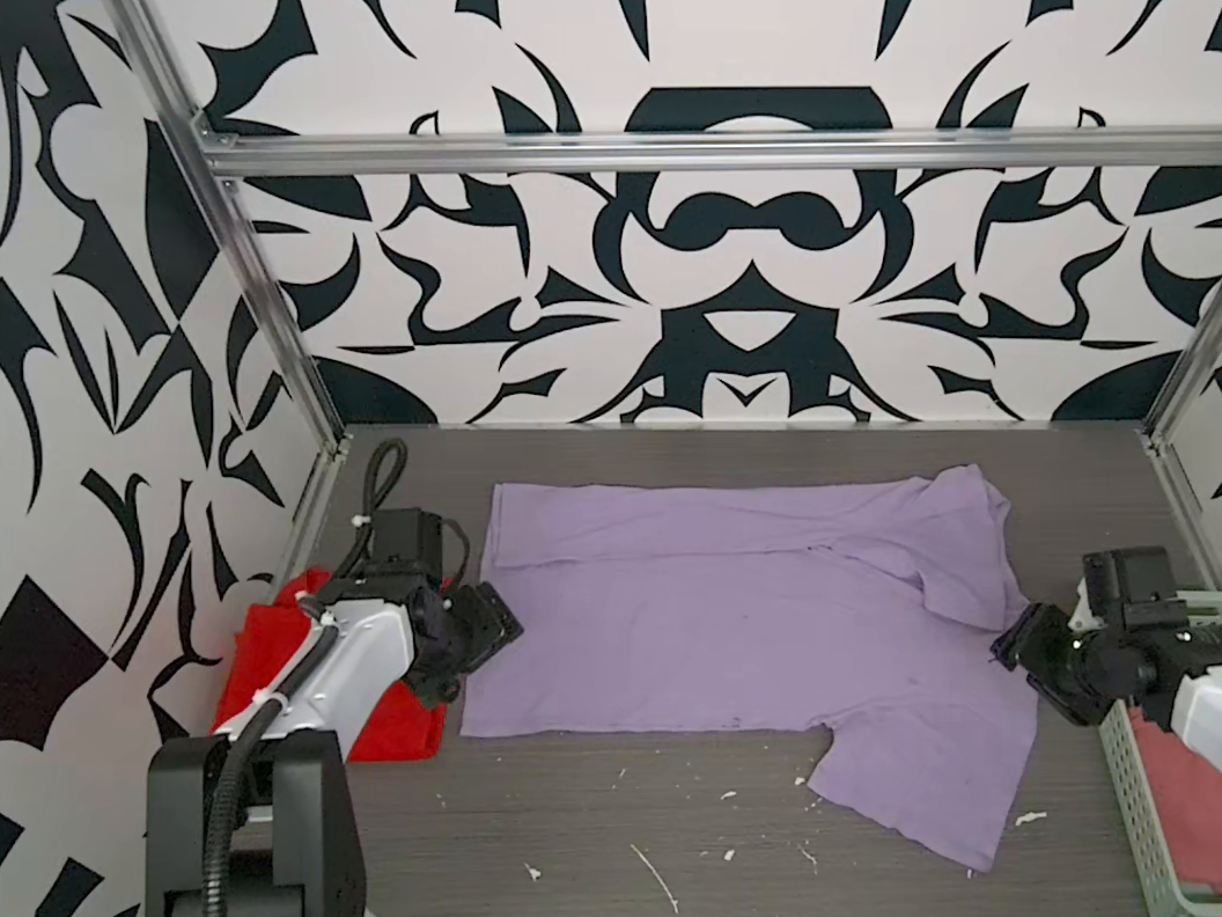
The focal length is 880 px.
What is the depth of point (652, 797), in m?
0.904
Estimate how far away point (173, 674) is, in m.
0.930
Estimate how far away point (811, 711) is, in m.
0.948
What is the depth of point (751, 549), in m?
1.097
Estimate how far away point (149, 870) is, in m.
0.450
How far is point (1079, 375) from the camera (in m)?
1.218
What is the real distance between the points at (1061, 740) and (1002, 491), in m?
0.348
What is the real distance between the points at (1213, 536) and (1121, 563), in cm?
60.4
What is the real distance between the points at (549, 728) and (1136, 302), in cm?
90.3
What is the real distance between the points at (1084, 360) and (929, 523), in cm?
32.7
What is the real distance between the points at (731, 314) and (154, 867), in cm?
88.2
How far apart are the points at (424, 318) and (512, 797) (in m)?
0.621
